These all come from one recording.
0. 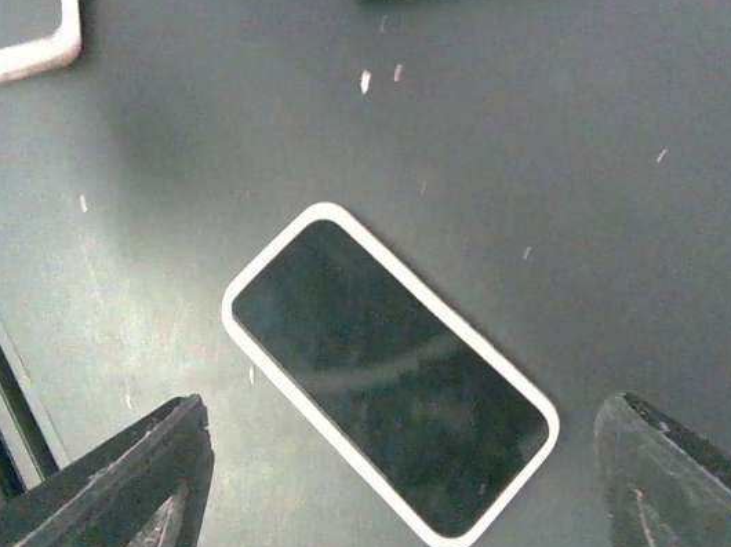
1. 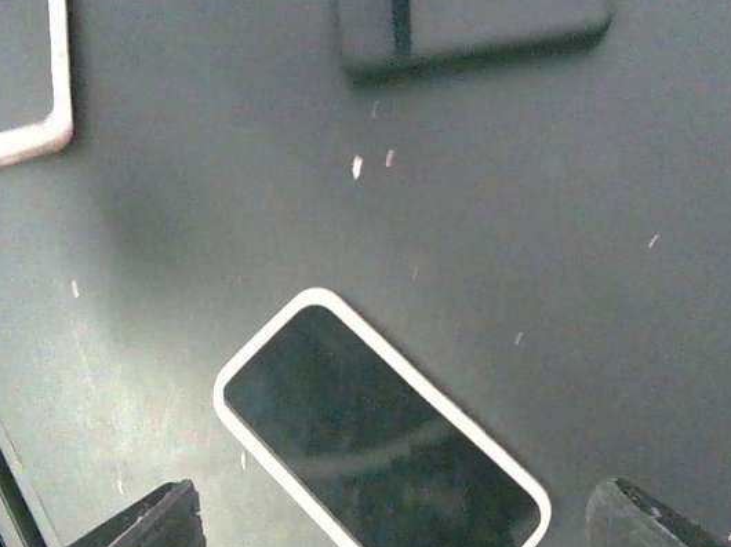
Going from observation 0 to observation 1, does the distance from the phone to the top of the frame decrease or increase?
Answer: increase
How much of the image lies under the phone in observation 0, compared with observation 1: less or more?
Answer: more
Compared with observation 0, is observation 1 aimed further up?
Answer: yes
